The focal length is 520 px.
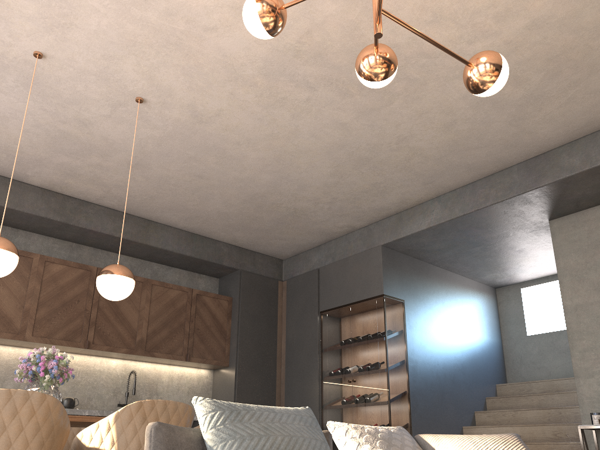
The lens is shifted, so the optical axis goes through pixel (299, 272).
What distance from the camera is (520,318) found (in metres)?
6.82

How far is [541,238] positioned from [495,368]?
1.98m

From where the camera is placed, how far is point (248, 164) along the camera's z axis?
469cm

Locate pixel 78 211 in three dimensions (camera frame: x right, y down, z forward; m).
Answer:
(-2.28, -0.62, 5.31)

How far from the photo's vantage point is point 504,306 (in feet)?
23.0

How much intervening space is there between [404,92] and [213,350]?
3722 mm

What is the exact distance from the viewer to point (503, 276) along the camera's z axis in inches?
263

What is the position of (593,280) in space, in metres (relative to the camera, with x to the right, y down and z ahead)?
(2.63, 0.08, 4.63)

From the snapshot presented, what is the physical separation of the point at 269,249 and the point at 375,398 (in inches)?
94.7

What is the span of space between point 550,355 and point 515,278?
1050mm

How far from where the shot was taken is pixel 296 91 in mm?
3730

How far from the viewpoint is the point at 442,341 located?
602 cm

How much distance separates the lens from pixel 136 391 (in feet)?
18.9

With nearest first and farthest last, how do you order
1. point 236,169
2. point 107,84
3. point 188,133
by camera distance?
point 107,84, point 188,133, point 236,169

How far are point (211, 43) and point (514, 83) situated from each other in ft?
6.89

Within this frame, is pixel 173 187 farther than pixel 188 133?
Yes

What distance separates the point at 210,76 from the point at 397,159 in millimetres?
1826

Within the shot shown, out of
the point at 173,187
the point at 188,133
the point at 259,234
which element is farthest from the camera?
the point at 259,234

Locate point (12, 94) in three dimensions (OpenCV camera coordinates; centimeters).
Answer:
(-210, -130, 378)

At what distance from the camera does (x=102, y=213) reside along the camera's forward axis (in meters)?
5.48

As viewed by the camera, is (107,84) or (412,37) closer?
(412,37)

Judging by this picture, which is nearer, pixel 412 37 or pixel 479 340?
pixel 412 37

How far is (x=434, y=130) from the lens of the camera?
4174 millimetres
